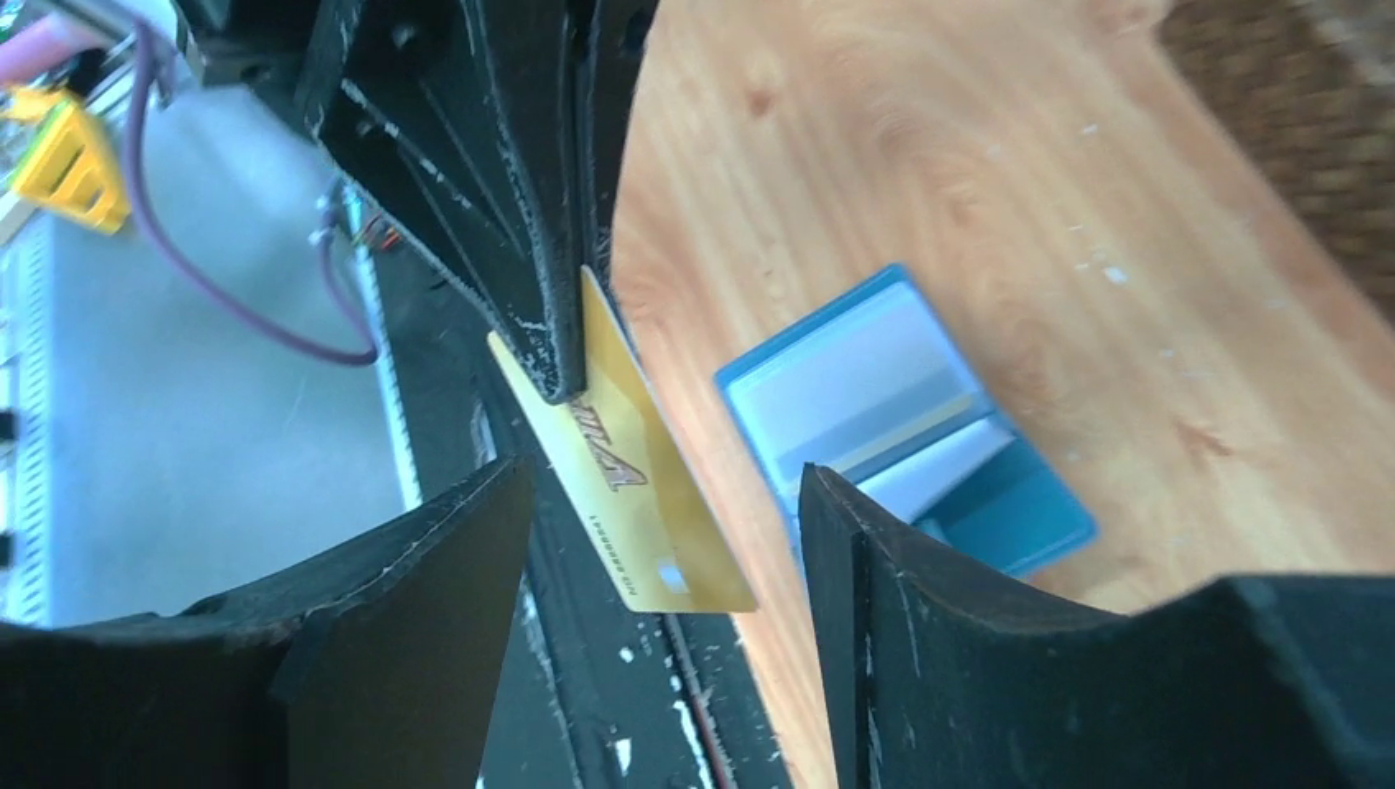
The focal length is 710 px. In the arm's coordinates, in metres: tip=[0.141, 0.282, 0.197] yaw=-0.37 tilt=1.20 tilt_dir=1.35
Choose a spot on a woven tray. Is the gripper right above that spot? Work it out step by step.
Woven tray: at (1285, 61)
Going straight down, the gripper lands at: (670, 479)
Offset right in the picture ≈ 0.177 m
Offset up in the picture ≈ 0.150 m
Picture right, in the arm's axes = (cos(yaw), sin(yaw)) = (cos(-0.37), sin(-0.37)) = (0.932, -0.362)
Picture up, in the arm's axes = (-sin(yaw), cos(yaw)) = (0.362, 0.932)
Move = offset right × picture right + offset up × picture up = 0.177 × (0.932, -0.362) + 0.150 × (0.362, 0.932) = (0.219, 0.076) m
Goal = tip + move = (0.141, 0.282) + (0.219, 0.076) = (0.360, 0.358) m
Distance to move = √(0.219² + 0.076²) = 0.232 m
Lined up (within 0.02 m)? 0.232 ≥ 0.02, so no
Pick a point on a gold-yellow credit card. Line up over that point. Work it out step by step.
Gold-yellow credit card: at (602, 434)
Going straight down, the gripper lands at: (670, 479)
Offset right in the picture ≈ -0.019 m
Offset up in the picture ≈ 0.012 m
Picture right, in the arm's axes = (cos(yaw), sin(yaw)) = (cos(-0.37), sin(-0.37)) = (0.932, -0.362)
Picture up, in the arm's axes = (-sin(yaw), cos(yaw)) = (0.362, 0.932)
Move = offset right × picture right + offset up × picture up = -0.019 × (0.932, -0.362) + 0.012 × (0.362, 0.932) = (-0.013, 0.018) m
Goal = tip + move = (0.141, 0.282) + (-0.013, 0.018) = (0.128, 0.300) m
Distance to move = √((-0.013)² + 0.018²) = 0.022 m
Lined up to begin with (within 0.02 m)? 0.022 ≥ 0.02, so no
